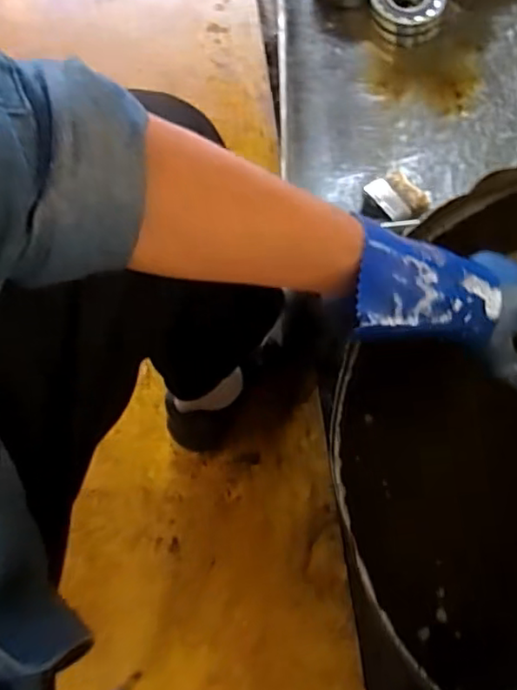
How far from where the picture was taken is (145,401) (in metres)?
0.95

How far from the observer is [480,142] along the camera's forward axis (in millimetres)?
866

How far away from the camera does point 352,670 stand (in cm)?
79.0

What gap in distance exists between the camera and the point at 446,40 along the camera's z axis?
945mm

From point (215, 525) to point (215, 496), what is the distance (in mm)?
40

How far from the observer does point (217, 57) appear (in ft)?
3.75

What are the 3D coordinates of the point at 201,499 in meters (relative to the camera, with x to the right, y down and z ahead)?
(-0.069, 0.219, 0.895)

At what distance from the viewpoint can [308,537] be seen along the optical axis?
85.0 centimetres

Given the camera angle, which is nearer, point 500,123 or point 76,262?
point 76,262

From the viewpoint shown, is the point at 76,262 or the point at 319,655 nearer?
the point at 76,262

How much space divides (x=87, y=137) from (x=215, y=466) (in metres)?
0.64

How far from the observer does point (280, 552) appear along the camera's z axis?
33.54 inches

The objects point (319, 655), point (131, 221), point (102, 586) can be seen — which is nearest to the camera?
point (131, 221)

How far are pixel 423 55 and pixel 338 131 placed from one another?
214 mm

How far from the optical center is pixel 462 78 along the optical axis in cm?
91.4

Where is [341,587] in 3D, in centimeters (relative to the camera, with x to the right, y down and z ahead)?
(12.2, 33.3, 82.9)

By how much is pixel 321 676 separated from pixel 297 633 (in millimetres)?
60

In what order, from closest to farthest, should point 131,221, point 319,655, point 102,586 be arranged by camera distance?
point 131,221 < point 319,655 < point 102,586

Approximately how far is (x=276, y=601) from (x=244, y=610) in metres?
0.04

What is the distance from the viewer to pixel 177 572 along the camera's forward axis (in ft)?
2.86

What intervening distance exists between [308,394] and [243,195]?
566 millimetres

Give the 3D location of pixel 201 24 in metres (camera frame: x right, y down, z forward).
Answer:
(-0.094, -0.605, 1.180)
